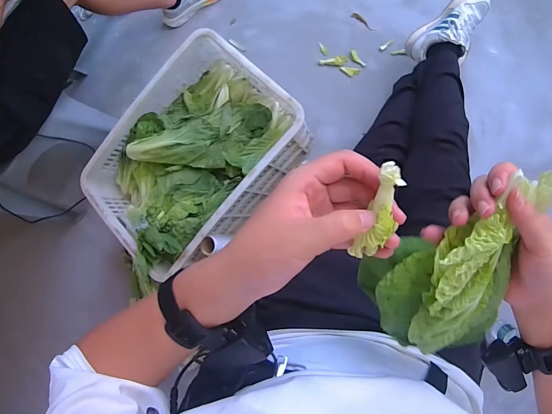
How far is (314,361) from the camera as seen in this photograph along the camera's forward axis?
416mm

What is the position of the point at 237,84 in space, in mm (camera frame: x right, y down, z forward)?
(-106, -311, 931)

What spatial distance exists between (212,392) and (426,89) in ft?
2.509

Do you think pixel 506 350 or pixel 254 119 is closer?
pixel 506 350

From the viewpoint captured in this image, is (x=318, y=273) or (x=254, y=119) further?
(x=254, y=119)

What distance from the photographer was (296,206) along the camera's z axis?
27.7 cm

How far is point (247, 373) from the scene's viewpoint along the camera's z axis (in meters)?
0.411

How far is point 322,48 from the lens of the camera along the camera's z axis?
1.066m

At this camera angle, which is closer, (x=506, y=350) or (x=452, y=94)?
(x=506, y=350)

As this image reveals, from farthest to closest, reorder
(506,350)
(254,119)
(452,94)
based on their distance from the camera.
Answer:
(254,119) > (452,94) > (506,350)

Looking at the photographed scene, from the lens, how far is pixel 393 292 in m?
0.325

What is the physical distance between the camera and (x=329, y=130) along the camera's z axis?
1.064 metres

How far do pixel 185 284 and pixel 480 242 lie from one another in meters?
0.231

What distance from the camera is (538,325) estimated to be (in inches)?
10.61

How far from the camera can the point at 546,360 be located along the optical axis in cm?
26.8

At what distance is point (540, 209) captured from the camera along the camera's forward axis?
0.769 feet

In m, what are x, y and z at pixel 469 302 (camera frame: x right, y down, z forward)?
(0.155, 0.086, 0.274)

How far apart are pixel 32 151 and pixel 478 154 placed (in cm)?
126.1

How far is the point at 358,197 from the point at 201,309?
0.523 ft

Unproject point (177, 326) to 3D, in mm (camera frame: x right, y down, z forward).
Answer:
(-87, 104, 305)

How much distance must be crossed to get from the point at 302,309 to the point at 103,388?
0.291 m

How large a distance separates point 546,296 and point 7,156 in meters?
1.085

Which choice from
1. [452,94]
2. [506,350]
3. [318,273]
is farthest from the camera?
[452,94]
